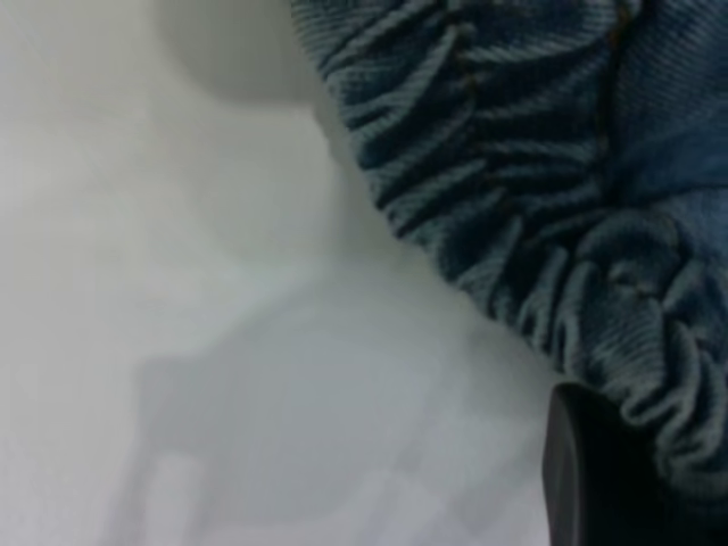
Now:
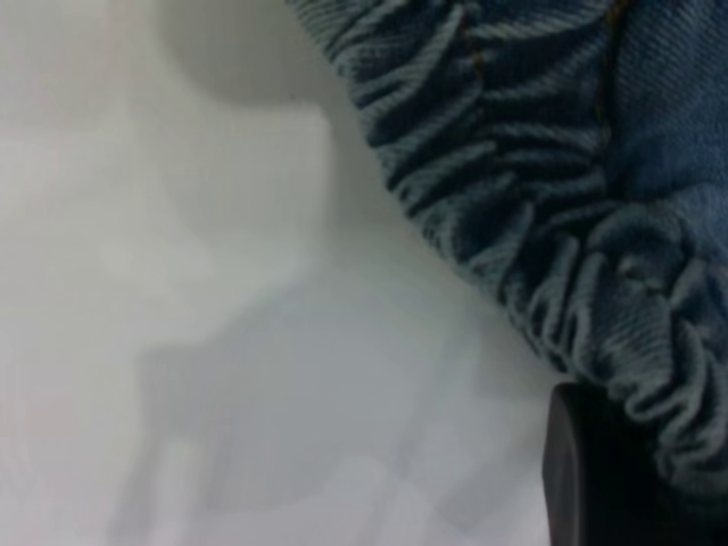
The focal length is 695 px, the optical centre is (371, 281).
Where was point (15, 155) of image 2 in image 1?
[4, 155]
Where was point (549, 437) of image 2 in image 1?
on the gripper
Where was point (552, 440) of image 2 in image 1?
on the gripper
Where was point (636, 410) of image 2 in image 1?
on the gripper
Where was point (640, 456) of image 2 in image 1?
on the gripper
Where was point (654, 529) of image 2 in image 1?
on the gripper
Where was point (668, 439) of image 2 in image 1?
on the gripper
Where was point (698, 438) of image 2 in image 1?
on the gripper
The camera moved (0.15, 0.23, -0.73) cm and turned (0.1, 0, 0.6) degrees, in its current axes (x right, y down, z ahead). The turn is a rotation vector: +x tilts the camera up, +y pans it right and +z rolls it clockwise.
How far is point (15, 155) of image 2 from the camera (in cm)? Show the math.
Same point in image 1: (4, 155)
Lens distortion: small
Without the rotation = (4, 155) rotated by (-0.1, 0, -0.6) degrees = (3, 160)
Shift in x = 3 - 15 = -12 px
Pixels from centre = 3 - 371 = -368 px
Depth = (focal length · move right - pixels from centre · move ahead) / shift = (695 · 0.15 - (-368) · (-0.73)) / (-12) = (104.25 - 268.64) / (-12) = -164.39 / (-12) = 13.7 cm
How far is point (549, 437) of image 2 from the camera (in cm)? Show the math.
Same point in image 1: it moves with the camera, so can't triangulate
Estimated depth ≈ 12.8 cm
